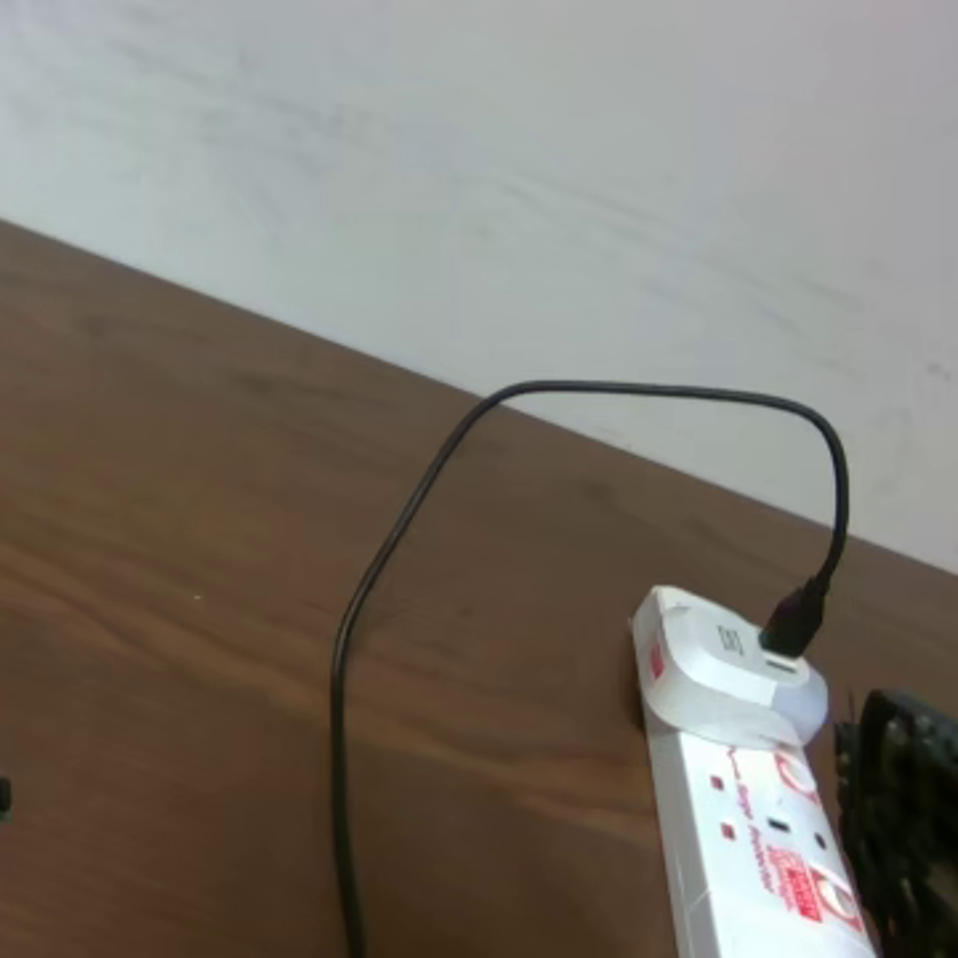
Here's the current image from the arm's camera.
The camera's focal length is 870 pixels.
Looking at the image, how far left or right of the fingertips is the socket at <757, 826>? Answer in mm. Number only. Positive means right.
131
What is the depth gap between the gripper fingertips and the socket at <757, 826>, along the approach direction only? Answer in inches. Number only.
6.2
